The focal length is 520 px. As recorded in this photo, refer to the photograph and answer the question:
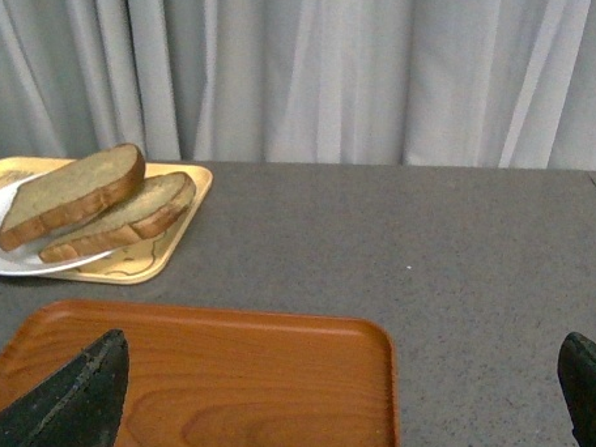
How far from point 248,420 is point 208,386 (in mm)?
45

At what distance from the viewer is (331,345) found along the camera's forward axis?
419mm

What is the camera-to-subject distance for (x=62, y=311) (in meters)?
0.46

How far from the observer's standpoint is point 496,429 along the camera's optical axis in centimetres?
35.2

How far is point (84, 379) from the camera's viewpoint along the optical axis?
0.268 ft

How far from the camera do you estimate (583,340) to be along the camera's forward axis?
0.307ft

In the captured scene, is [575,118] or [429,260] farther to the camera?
[575,118]

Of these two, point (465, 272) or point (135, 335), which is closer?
point (135, 335)

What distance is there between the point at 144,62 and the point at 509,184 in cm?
47.0

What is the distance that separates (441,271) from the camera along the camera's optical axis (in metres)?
0.50

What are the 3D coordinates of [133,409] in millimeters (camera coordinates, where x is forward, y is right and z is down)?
(369, -117, 133)

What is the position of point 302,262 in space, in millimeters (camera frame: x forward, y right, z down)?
(515, 4, 38)

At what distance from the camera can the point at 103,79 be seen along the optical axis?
65.7cm

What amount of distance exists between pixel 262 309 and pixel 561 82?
417 millimetres

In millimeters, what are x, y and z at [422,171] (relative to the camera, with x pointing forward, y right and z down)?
(672, 161, -67)

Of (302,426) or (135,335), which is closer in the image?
(302,426)

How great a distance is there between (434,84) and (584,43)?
0.16 m

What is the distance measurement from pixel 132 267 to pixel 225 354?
0.16m

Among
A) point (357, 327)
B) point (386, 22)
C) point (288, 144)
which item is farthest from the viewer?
point (288, 144)

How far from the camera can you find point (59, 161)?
2.309ft

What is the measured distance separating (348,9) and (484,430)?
17.50 inches

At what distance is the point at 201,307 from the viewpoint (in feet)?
1.49

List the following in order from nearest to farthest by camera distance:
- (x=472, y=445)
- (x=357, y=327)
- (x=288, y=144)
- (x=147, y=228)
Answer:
(x=472, y=445) < (x=357, y=327) < (x=147, y=228) < (x=288, y=144)
